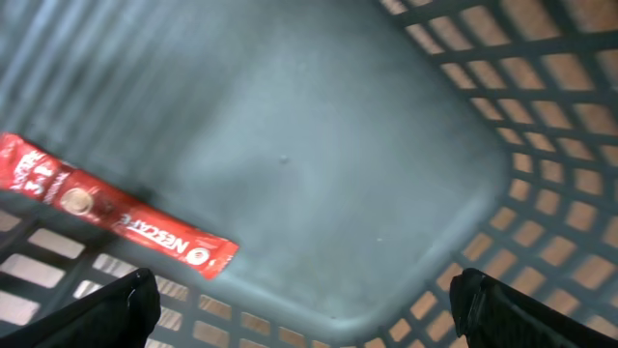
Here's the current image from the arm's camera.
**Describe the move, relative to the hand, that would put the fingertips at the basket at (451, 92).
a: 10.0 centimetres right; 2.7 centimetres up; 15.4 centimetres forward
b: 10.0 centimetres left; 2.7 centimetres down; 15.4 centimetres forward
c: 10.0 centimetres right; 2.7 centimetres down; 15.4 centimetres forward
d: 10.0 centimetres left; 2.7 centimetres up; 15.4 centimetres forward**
a

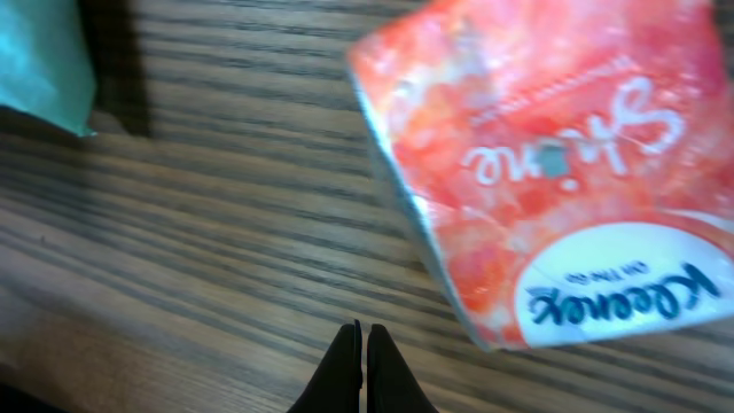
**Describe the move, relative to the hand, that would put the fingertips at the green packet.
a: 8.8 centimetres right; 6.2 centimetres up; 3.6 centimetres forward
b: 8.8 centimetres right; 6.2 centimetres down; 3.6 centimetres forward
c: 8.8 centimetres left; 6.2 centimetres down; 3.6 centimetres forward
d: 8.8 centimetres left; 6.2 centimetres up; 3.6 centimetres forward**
d

